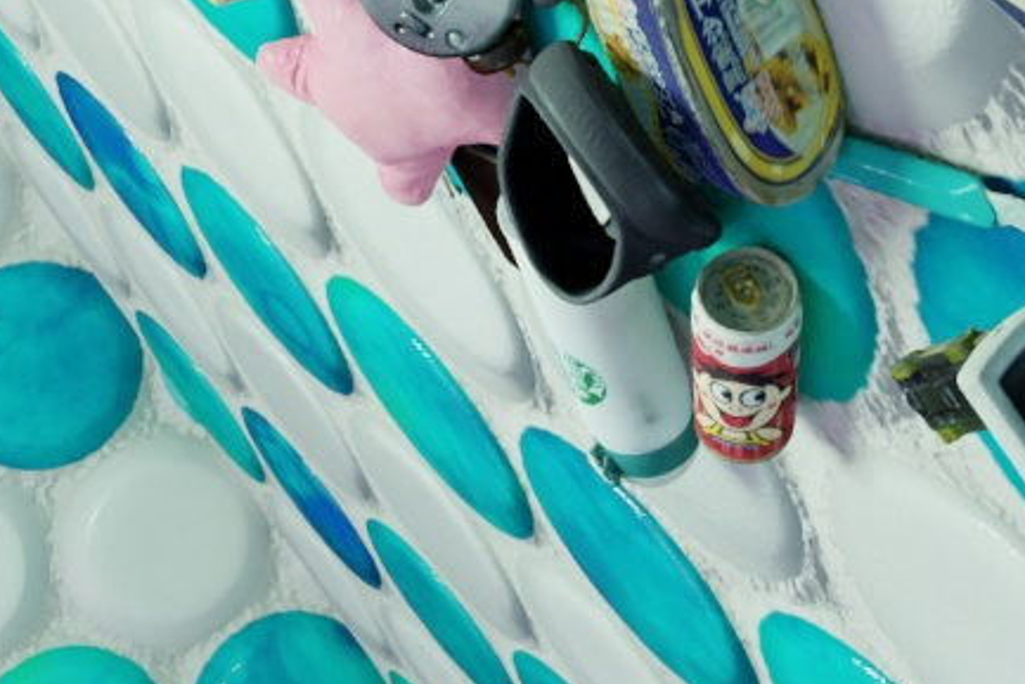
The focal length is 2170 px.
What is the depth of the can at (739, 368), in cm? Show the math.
Opposite edges: (748, 245), (748, 465)
Actual size across the view ≈ 10.9 cm
Size in pixels = 465 - 245 = 220 px
Distance = focal length × actual size / size in pixels = 2170 × 10.9 / 220 = 107.5 cm
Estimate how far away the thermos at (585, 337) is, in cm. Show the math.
Opposite edges: (520, 165), (670, 474)
Actual size across the view ≈ 18.8 cm
Size in pixels = √((670 - 520)² + (474 - 165)²) = 343 px
Distance = focal length × actual size / size in pixels = 2170 × 18.8 / 343 = 118.9 cm
